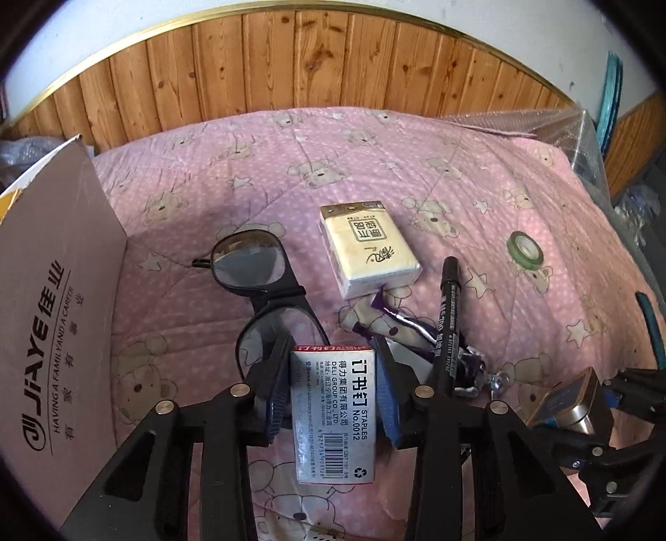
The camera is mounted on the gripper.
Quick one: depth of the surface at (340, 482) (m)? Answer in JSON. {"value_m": 0.085}
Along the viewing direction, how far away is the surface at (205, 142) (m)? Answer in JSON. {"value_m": 0.321}
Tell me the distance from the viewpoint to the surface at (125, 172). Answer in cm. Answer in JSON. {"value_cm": 27.5}
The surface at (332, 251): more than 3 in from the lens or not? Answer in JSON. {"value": true}
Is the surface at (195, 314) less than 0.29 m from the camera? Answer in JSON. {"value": true}
